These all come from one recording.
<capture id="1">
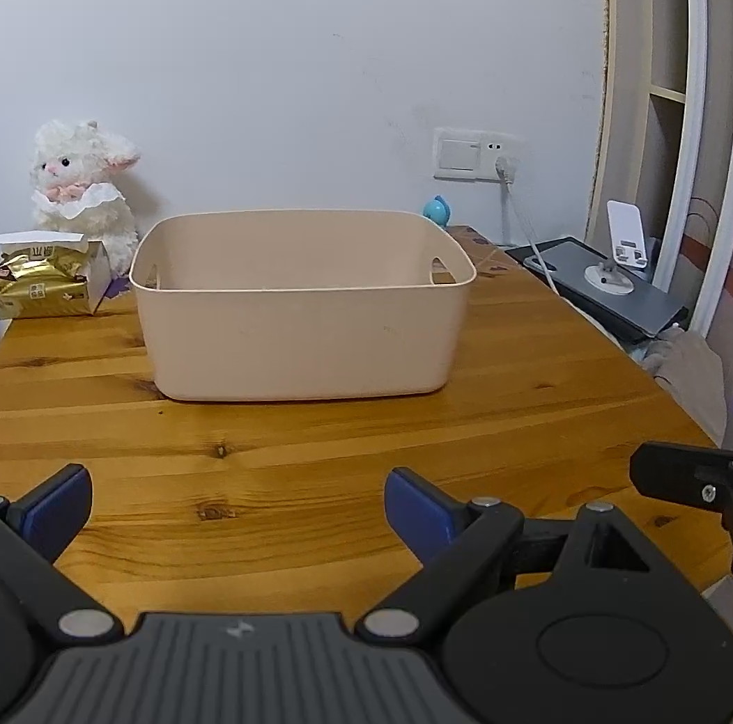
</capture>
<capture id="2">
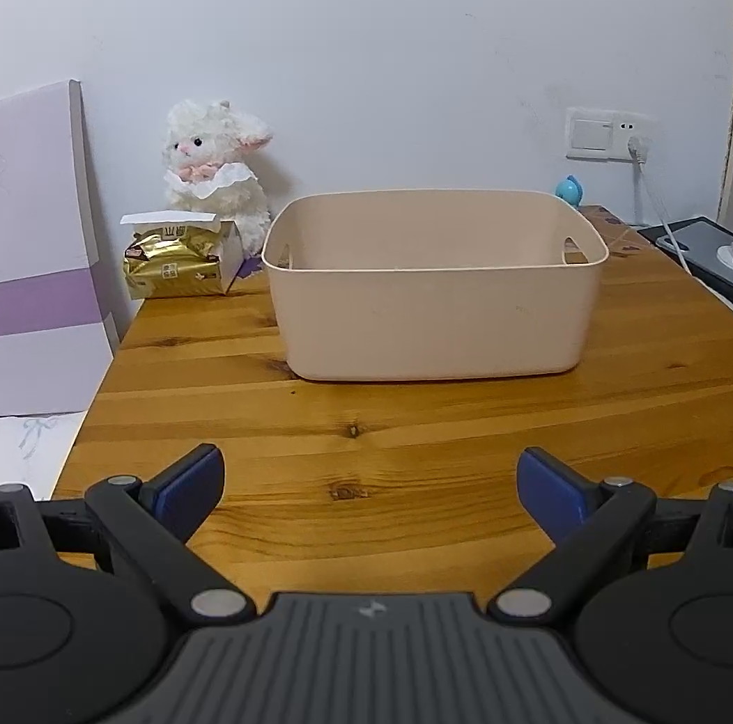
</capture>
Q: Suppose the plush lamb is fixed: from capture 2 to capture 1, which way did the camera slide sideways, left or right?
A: Right.
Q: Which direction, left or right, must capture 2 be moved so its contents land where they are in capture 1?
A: Left.
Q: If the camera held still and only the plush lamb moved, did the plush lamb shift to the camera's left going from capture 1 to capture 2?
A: No.
